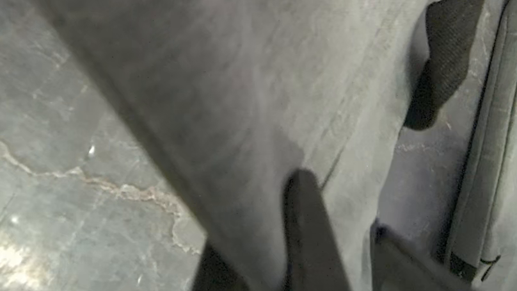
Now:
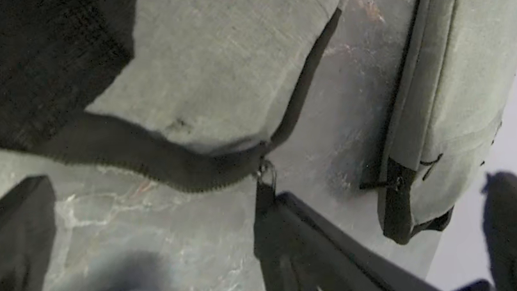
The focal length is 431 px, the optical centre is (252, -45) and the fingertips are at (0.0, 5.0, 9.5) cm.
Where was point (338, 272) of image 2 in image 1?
out of view
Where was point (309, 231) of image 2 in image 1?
[407, 262]
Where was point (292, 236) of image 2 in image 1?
[391, 264]
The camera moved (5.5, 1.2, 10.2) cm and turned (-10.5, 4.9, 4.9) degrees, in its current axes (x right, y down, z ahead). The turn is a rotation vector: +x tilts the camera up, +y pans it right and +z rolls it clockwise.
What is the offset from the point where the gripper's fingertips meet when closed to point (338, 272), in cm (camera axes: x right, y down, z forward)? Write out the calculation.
Same point in image 1: out of view, so can't triangulate
Depth by eye ≈ 13.0 cm
Right of the camera ≈ 2.6 cm
Down from the camera ≈ 8.9 cm
From the fingertips = (right, down, depth) - fingertips = (2.6, 8.9, 13.0) - (0.0, 5.0, 9.5) = (2.6, 3.9, 3.5) cm
Between the fingers? no
